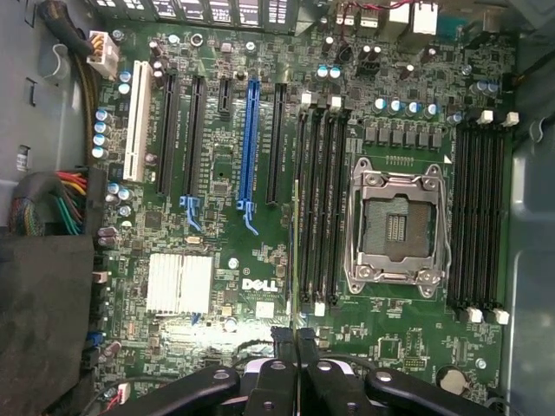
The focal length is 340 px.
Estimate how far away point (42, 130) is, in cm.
20.7
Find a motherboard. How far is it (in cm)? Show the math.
Location: (291, 173)
Opposite edges: (108, 191), (506, 211)
Span in the image = √((506 - 108)² + (211 - 191)²) = 399 px
Real span ≈ 30.2 cm
Distance = focal length · real span / span in the image = 340 · 30.2 / 399 = 25.7 cm
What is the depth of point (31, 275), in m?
0.167
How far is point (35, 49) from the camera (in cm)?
19.5
